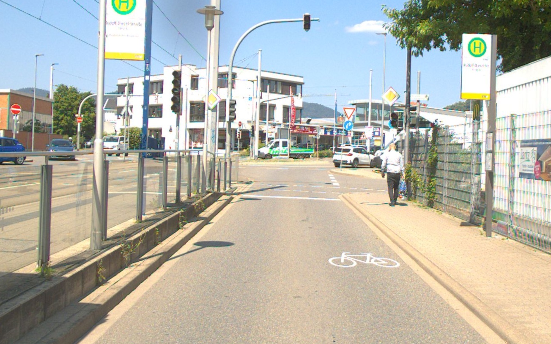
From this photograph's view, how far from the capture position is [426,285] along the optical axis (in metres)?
7.79

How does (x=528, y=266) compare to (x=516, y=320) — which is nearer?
(x=516, y=320)

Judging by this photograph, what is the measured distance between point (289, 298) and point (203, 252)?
11.0 feet

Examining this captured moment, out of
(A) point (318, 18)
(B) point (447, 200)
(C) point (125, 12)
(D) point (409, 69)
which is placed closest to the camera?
(C) point (125, 12)

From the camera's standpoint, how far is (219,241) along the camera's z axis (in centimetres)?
1144

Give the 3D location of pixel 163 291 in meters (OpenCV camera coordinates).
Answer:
(-1.21, 1.23, 7.51)

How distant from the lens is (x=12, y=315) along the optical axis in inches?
194

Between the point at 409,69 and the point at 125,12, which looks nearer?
the point at 125,12

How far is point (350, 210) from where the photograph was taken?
17.6 metres

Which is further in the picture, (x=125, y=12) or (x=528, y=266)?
(x=125, y=12)

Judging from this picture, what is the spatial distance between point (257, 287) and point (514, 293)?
2742mm

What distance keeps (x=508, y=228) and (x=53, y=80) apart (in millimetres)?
76427

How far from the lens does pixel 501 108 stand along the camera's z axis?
14064 millimetres

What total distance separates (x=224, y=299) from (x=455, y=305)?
2.33m

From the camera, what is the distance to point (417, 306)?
6700 millimetres

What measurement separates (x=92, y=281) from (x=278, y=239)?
17.0 feet

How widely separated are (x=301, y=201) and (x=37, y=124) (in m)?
61.0

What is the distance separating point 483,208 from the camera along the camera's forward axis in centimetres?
1359

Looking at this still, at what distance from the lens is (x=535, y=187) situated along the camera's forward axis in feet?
35.0

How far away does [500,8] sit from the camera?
1564cm

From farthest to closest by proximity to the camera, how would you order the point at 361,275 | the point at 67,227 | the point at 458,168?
the point at 458,168 > the point at 67,227 > the point at 361,275

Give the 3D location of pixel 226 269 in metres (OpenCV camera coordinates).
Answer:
(-0.63, 1.19, 8.86)

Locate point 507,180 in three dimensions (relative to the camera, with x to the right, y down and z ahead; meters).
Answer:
(4.71, 0.17, 13.66)
